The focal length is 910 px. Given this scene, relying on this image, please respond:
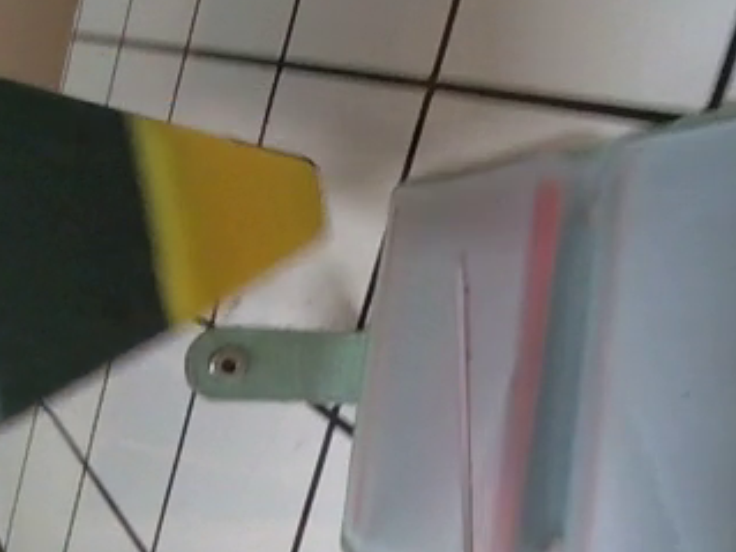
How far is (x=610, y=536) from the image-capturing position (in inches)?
6.99

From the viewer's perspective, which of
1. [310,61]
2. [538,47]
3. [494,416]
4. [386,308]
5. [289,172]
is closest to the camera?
[289,172]

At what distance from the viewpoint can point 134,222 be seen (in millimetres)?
153

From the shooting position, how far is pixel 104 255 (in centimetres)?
15.2

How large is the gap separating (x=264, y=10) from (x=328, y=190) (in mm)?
104

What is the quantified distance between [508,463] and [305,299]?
0.397 ft

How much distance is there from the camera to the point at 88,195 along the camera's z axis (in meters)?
0.151

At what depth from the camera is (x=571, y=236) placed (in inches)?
8.03

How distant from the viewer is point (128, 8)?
0.514 metres

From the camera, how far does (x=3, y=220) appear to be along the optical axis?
0.490 ft

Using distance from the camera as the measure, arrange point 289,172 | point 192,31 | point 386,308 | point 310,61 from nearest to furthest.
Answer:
point 289,172 < point 386,308 < point 310,61 < point 192,31

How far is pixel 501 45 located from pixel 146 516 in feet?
0.802

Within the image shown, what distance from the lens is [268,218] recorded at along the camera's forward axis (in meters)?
0.168

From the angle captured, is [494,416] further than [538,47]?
No

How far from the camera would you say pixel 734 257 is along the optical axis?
0.167m

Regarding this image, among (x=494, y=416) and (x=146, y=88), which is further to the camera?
(x=146, y=88)

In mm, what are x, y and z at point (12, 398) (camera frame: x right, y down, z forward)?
(-57, 20, 152)

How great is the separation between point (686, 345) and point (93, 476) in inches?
13.35

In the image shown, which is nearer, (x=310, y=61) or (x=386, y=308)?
(x=386, y=308)

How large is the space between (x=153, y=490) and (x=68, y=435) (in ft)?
0.412

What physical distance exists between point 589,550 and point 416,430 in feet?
0.189

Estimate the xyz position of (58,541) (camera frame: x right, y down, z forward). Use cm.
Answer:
(-15.6, 13.5, 46.5)

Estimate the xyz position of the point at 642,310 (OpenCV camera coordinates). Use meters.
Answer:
(0.056, 0.007, 0.183)
